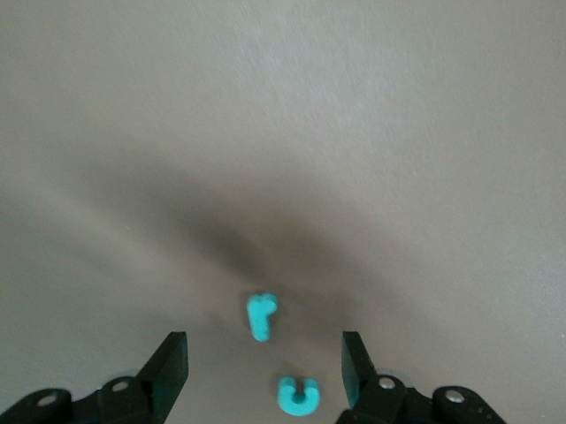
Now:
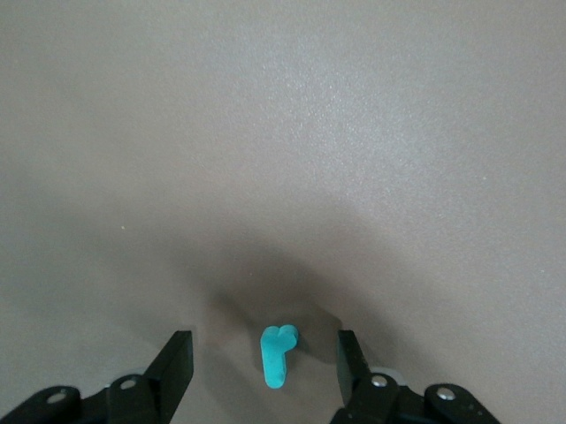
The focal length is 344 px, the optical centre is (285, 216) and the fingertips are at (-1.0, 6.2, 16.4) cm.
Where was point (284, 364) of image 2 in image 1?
[267, 323]
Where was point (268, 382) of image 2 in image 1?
[255, 337]
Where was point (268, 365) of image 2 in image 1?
[254, 324]
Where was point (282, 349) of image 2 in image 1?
[265, 312]
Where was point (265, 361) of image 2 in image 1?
[252, 321]
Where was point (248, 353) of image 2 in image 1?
[236, 315]
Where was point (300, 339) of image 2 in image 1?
[279, 304]
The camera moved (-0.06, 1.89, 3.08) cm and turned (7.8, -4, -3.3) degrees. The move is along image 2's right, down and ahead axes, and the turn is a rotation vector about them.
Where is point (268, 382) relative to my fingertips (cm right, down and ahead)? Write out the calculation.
Same point in image 1: (255, 337)
Lens distortion: small
Corrected for the turn = (255, 337) rotated by (-7.8, 4, 3.3) degrees = (269, 391)
Shift in y = 391 - 382 = 9 px, too small to triangulate
Depth by eye: about 14.6 cm
Right of the camera: about -0.7 cm
Down from the camera: about 7.2 cm
From the fingertips = (right, down, depth) - fingertips = (-0.7, 7.2, 14.6) - (-1.0, 6.2, 16.4) = (0.3, 1.0, -1.8) cm
Between the fingers? yes
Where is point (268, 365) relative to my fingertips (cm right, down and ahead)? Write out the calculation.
Same point in image 1: (254, 324)
Lens distortion: small
Corrected for the turn = (254, 324) rotated by (-7.8, 4, 3.3) degrees = (269, 376)
Shift in y = 376 - 365 = 11 px
Pixels from centre = 376 - 216 = 160 px
Depth = (focal length * move down - pixels from centre * move ahead) / shift = (344 * 1.89 - 160 * 3.08) / 11 = (650.16 - 492.8) / 11 = 157.36 / 11 = 14.3 cm
Right of the camera = (x - centre x) * depth / focal length = (268 - 285) * 14.3 / 344 = -0.7 cm
Down from the camera = (y - centre y) * depth / focal length = (365 - 216) * 14.3 / 344 = 6.2 cm
From the fingertips = (right, down, depth) - fingertips = (-0.7, 6.2, 14.3) - (-1.0, 6.2, 16.4) = (0.3, 0.0, -2.1) cm
Between the fingers? yes
